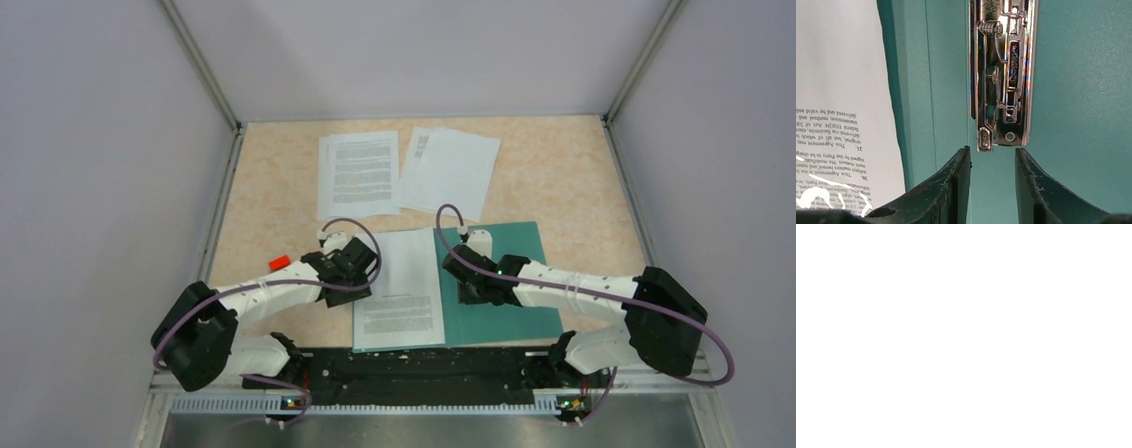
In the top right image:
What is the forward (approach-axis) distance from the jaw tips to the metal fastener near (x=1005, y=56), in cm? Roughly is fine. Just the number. 4
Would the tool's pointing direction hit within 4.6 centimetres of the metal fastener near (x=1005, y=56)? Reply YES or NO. YES
